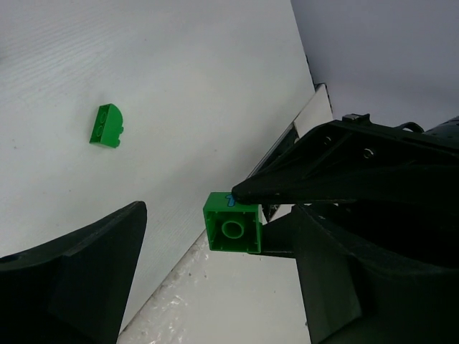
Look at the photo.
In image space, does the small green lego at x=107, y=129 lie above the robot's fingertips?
Yes.
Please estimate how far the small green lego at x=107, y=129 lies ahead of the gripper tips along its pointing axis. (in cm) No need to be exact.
~15 centimeters.
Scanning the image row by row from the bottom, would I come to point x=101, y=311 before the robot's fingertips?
Yes.
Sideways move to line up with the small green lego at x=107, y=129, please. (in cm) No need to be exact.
13 centimeters left.
